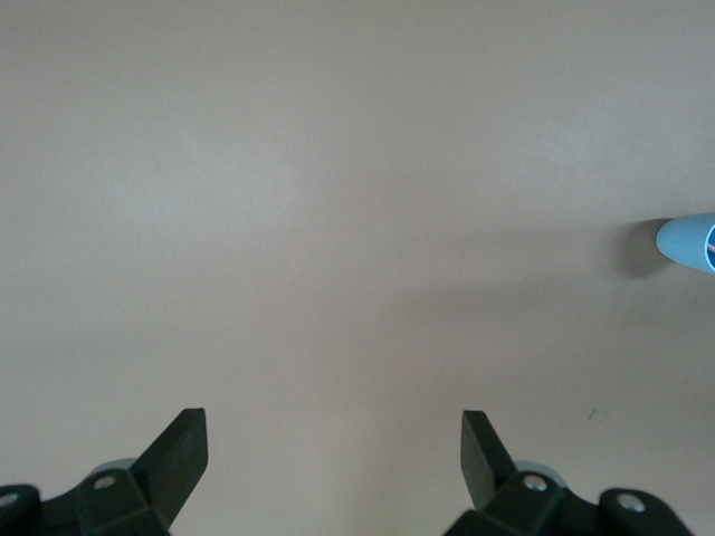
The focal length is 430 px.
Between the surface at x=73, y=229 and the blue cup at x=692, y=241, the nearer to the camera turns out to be the blue cup at x=692, y=241.
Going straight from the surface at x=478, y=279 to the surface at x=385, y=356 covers 17.0 centimeters.
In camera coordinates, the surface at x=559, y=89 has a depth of 56.7 centimeters.
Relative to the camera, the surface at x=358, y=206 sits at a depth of 59.1 centimeters.
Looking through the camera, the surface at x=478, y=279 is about 60.3 centimeters away.
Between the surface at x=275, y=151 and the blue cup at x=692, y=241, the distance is 53.2 centimeters.
